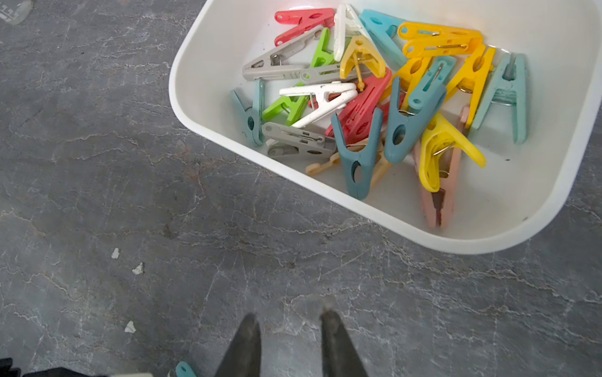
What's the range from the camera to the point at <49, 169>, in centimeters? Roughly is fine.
33 centimeters.
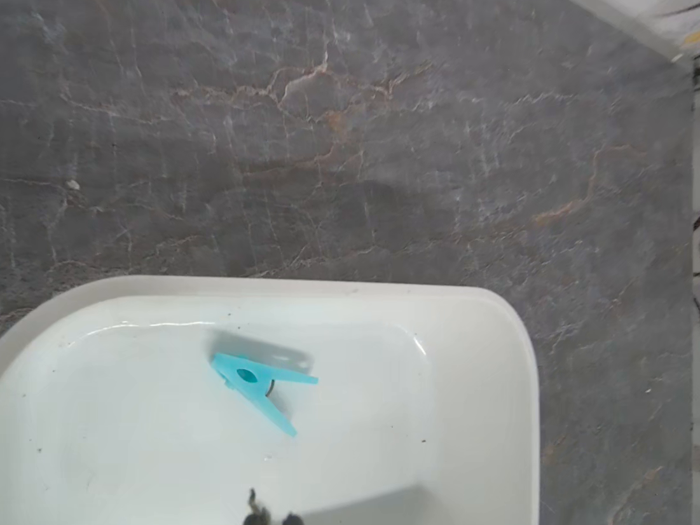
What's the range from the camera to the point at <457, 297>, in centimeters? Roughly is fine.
20 centimeters.
